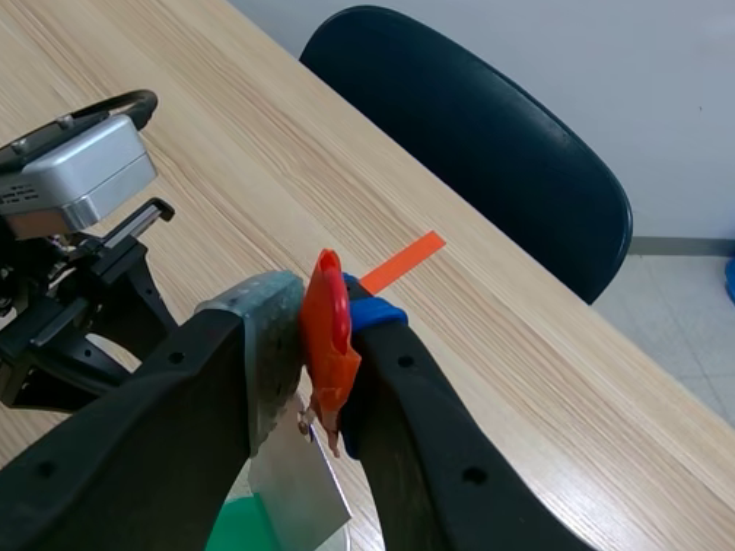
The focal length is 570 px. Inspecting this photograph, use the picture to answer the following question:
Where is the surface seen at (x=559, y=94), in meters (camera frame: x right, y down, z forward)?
(0.379, -0.359, 1.130)

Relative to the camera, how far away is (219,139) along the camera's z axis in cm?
56.4

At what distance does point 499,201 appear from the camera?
60.7 centimetres

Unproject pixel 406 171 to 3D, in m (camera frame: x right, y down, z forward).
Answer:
(0.040, -0.109, 0.599)

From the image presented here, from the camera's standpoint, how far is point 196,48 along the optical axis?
637mm

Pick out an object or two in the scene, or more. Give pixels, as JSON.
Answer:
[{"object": "orange-red clip", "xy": [327, 337]}]

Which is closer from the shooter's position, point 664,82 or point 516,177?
point 516,177

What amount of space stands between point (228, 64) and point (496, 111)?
0.300 metres

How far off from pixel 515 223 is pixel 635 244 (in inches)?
46.31

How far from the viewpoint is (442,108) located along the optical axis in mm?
621

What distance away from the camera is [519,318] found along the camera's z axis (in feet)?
1.712

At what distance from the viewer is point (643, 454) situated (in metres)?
0.471

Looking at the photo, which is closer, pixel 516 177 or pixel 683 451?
pixel 683 451

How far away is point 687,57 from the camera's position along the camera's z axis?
110.3 cm

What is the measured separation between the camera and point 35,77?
0.552 metres

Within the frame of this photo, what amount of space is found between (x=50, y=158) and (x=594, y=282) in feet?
1.616

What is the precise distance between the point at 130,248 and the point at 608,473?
0.395 meters

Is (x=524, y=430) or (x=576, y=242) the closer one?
(x=524, y=430)
